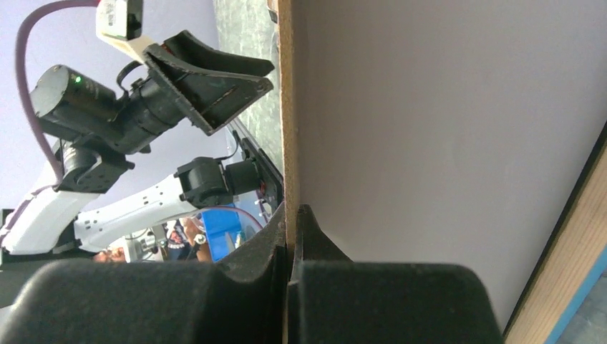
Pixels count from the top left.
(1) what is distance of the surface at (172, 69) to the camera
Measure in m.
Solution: 0.304
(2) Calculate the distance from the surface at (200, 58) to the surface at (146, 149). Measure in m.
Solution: 0.139
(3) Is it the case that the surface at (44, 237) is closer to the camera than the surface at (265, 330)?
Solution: no
